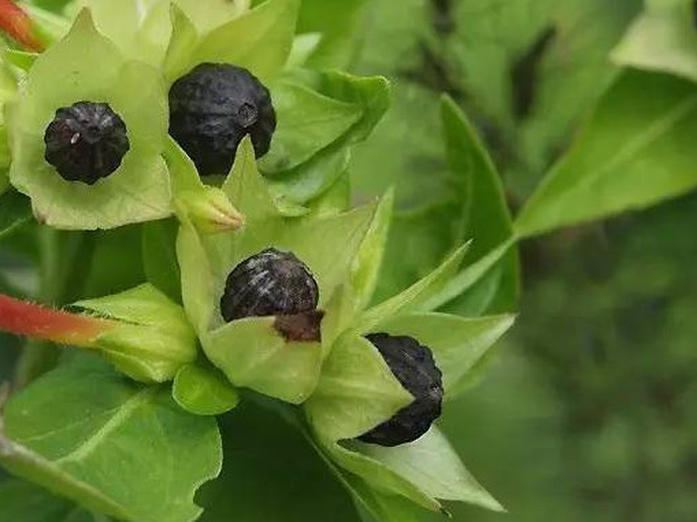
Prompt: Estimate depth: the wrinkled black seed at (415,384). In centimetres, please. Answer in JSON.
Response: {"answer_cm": 18}

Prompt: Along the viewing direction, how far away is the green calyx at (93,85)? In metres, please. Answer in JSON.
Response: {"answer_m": 0.18}

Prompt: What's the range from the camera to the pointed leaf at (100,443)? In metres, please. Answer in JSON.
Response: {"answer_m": 0.18}

